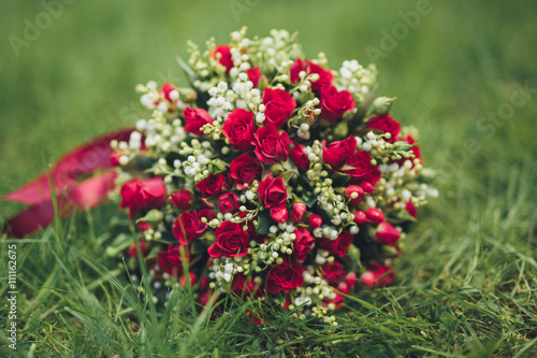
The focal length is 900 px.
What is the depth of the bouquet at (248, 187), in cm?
73.8
